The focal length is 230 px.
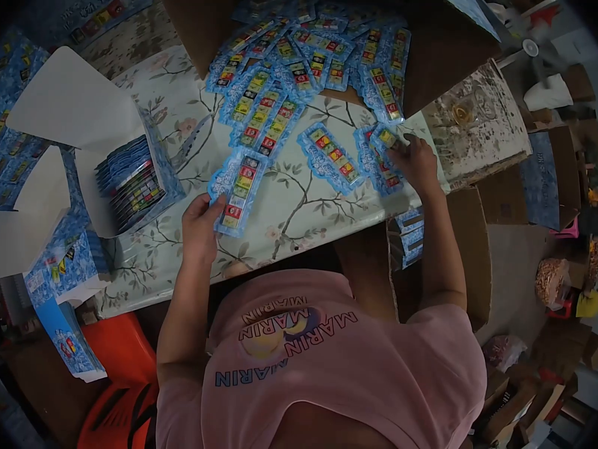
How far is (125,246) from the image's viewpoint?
382mm

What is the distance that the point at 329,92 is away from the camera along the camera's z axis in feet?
1.372

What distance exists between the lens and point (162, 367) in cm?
26.9

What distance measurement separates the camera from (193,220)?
1.045 ft

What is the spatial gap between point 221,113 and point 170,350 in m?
0.439

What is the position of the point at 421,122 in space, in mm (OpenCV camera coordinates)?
(289, -243, 449)

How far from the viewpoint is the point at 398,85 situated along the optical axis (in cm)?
41.1

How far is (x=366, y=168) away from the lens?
1.428 feet

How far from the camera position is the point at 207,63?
1.212 feet

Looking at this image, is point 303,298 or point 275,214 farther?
point 275,214

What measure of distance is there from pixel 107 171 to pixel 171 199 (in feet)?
0.506

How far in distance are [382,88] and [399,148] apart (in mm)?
136

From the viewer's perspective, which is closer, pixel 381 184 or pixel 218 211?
pixel 218 211

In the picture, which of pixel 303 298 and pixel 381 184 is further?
pixel 381 184

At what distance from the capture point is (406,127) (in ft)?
1.452

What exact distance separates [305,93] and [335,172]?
16.7 cm

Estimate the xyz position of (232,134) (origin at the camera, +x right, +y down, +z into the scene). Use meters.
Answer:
(-0.126, -0.172, 0.405)

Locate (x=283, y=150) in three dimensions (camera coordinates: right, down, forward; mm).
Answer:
(-29, -138, 413)

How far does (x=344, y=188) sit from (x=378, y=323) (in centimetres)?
26.5

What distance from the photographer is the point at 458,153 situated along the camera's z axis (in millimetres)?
465

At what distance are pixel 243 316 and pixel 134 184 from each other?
1.011ft
